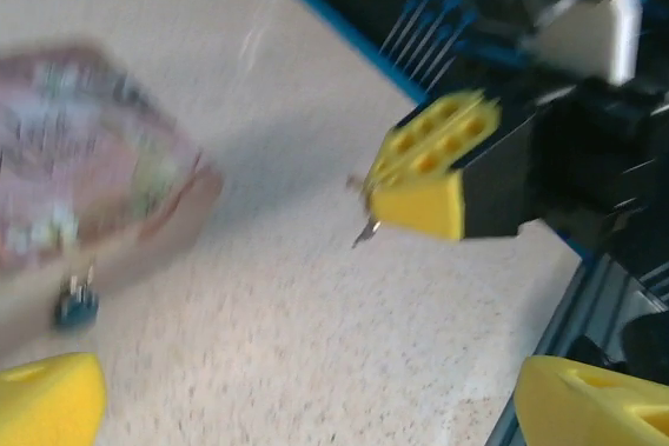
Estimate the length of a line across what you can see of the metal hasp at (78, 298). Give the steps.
Physical size ≈ 2.3 cm
Edges: (60, 298), (98, 298)
Apparent size = 98 - 60 = 38 px
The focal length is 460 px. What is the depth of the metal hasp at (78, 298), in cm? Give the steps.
Depth = focal length · physical size / apparent size = 460 · 2.3 / 38 = 27.8 cm
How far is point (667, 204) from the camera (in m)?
0.60
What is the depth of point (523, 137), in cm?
17.6
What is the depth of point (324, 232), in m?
0.47
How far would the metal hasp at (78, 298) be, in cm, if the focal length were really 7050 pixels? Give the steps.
Depth = focal length · physical size / apparent size = 7050 · 2.3 / 38 = 426.7 cm
